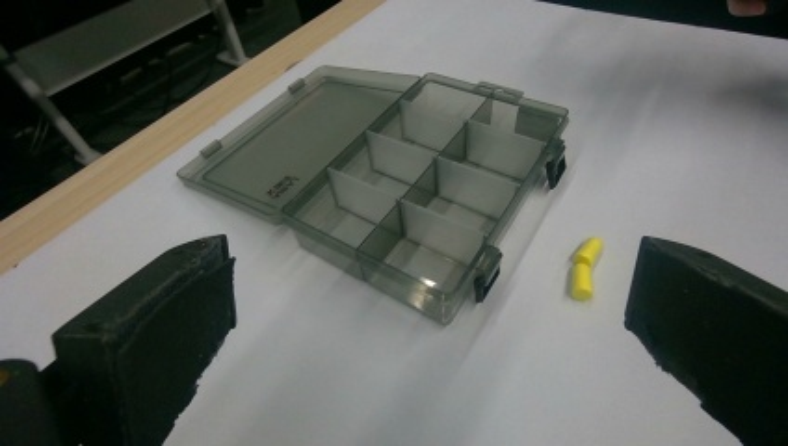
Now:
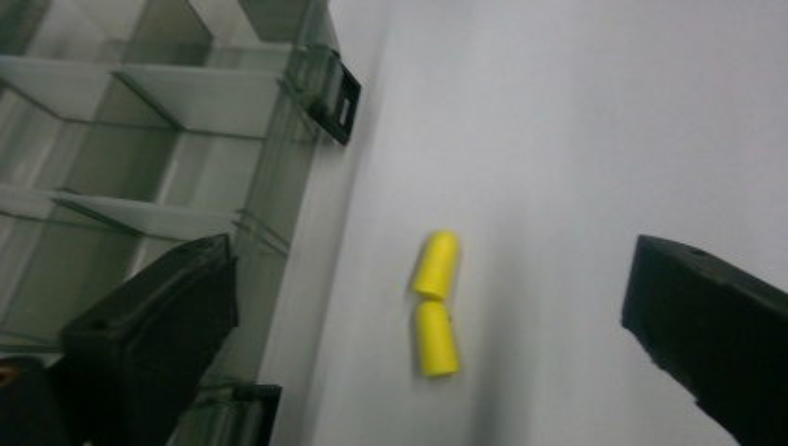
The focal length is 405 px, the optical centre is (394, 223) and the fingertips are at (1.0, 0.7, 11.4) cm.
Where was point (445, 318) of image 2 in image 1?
[589, 271]
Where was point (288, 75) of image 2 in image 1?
[546, 146]
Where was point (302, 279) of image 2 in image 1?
[512, 242]
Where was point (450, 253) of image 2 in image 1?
[598, 246]
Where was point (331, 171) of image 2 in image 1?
[539, 199]
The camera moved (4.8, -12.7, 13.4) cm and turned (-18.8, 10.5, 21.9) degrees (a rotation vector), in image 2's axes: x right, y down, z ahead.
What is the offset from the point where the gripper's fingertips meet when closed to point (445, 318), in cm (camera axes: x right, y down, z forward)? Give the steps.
In image 1: (589, 271)
Lens distortion: small
Without the rotation = (589, 271) rotated by (18.8, -10.5, -21.9) degrees = (490, 79)
Parallax in y = 79 - 318 = -239 px
Pixels from centre = 79 - 223 = -144 px
Depth = (focal length × move down - pixels from centre × move ahead) / parallax = (405 × (-12.7) - (-144) × 13.4) / (-239) = (-5143.5 - (-1929.6)) / (-239) = -3213.9 / (-239) = 13.4 cm
Right of the camera = (x - centre x) × depth / focal length = (445 - 394) × 13.4 / 405 = 1.7 cm
Down from the camera = (y - centre y) × depth / focal length = (318 - 223) × 13.4 / 405 = 3.1 cm
Offset = (right, down, depth) - fingertips = (1.7, 3.1, 13.4) - (1.0, 0.7, 11.4) = (0.7, 2.4, 2.0) cm
Would closing now pinch that exact spot? no
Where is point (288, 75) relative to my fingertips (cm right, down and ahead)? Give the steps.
In image 1: (546, 146)
Lens distortion: small
Without the rotation = (546, 146) rotated by (18.8, -10.5, -21.9) degrees = (413, -41)
Parallax in x = 413 - 288 = 125 px
Pixels from centre = 413 - 394 = 19 px
Depth = (focal length × move right - pixels from centre × move ahead) / parallax = (405 × 4.8 - 19 × 13.4) / 125 = (1944 - 254.6) / 125 = 1689.4 / 125 = 13.5 cm
Right of the camera = (x - centre x) × depth / focal length = (288 - 394) × 13.5 / 405 = -3.5 cm
Down from the camera = (y - centre y) × depth / focal length = (75 - 223) × 13.5 / 405 = -4.9 cm
Offset = (right, down, depth) - fingertips = (-3.5, -4.9, 13.5) - (1.0, 0.7, 11.4) = (-4.5, -5.6, 2.1) cm
Would closing now pinch that exact spot? no
